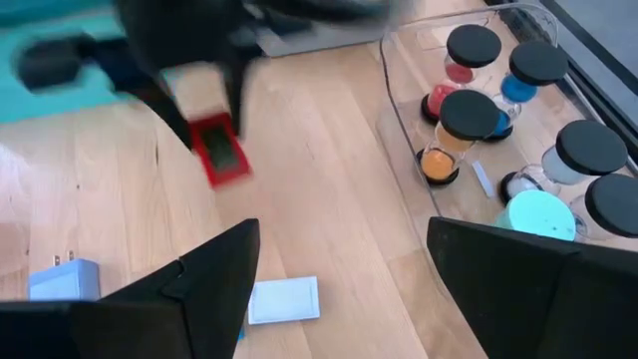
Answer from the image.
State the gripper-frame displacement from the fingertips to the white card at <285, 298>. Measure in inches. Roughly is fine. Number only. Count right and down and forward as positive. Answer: (-2, 6, 5)
